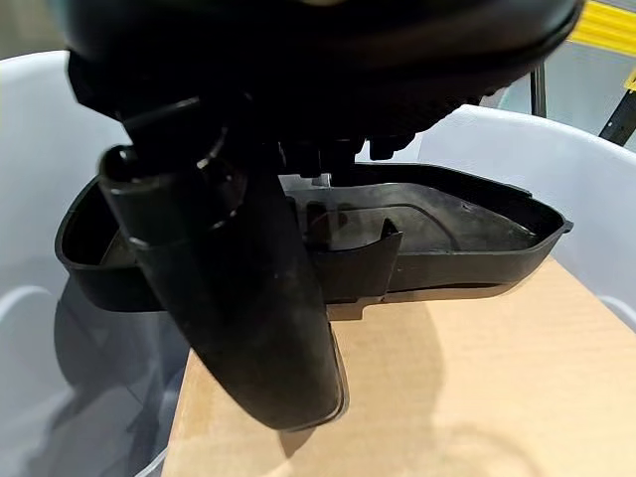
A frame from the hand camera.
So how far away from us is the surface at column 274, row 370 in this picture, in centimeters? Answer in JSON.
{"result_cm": 7.4}
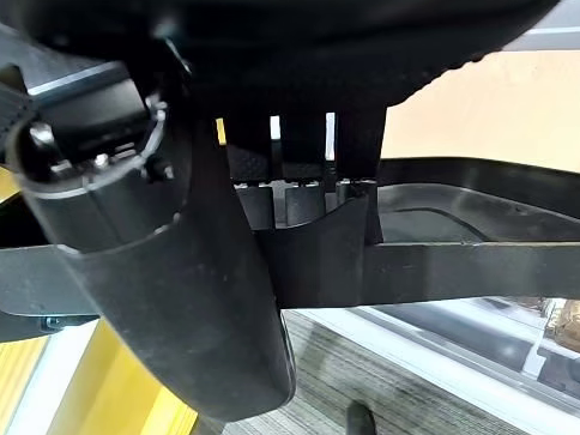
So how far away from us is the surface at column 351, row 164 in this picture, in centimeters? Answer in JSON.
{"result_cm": 10.7}
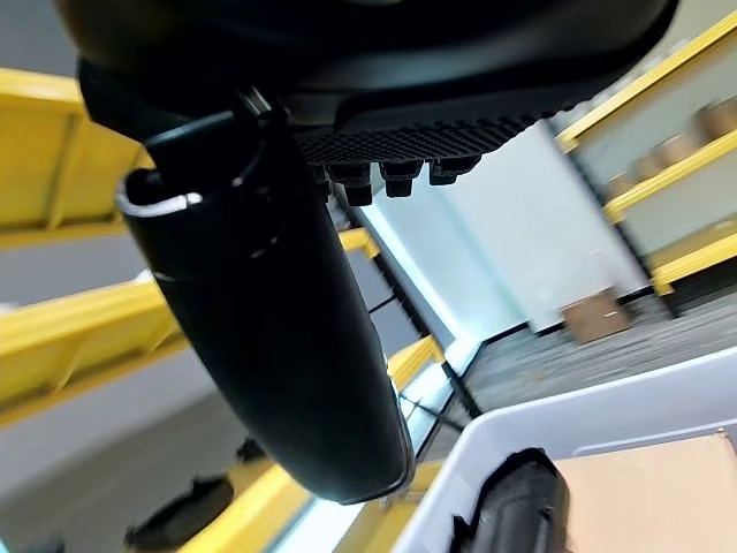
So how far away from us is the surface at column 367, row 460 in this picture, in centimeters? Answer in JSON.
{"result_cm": 8.1}
